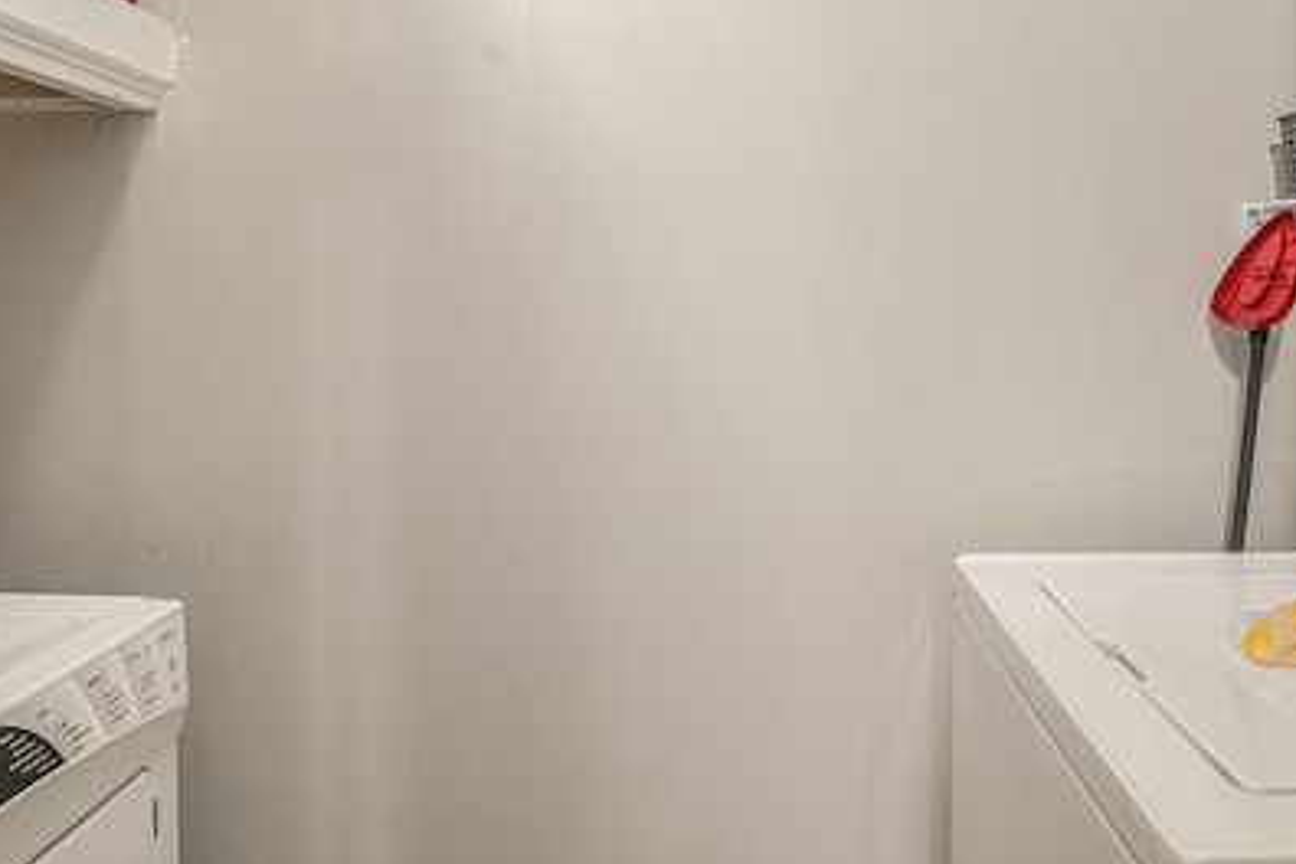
Give me the range from the camera to the red handled tool. Use feet.
Answer: 5.1
